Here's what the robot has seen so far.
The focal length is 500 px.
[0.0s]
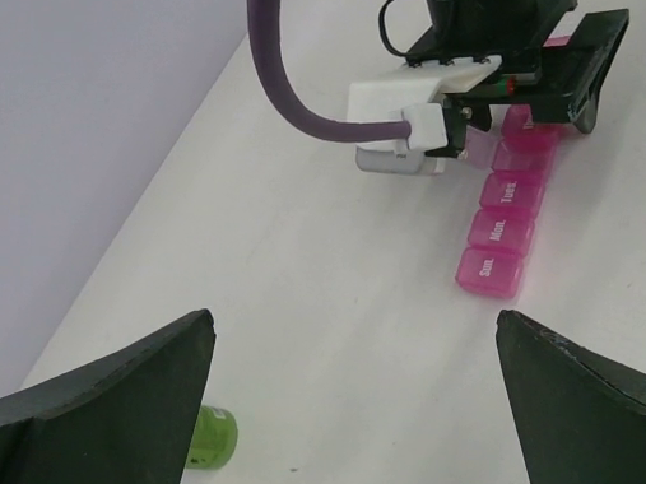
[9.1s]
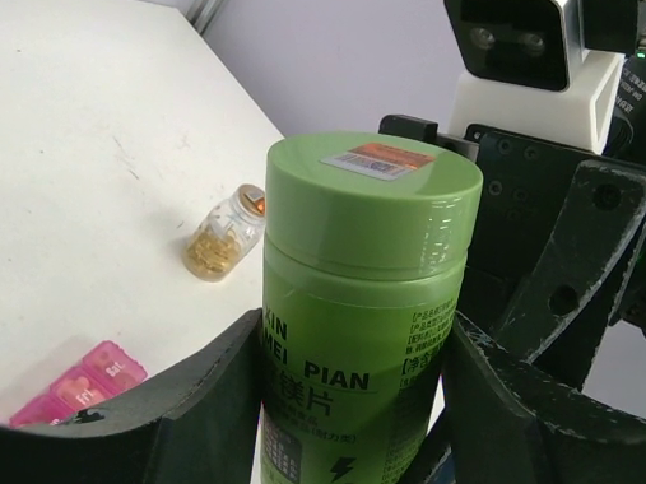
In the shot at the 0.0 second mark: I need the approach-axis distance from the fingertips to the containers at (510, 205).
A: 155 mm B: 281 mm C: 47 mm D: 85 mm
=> A
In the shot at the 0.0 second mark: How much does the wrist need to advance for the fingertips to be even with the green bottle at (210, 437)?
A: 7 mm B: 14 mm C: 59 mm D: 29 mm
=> C
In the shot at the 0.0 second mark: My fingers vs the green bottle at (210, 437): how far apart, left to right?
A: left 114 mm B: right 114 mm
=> A
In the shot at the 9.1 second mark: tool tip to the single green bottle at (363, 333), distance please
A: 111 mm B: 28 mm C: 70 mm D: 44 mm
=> D
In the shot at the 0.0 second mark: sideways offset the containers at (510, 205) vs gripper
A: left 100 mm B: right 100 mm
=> B
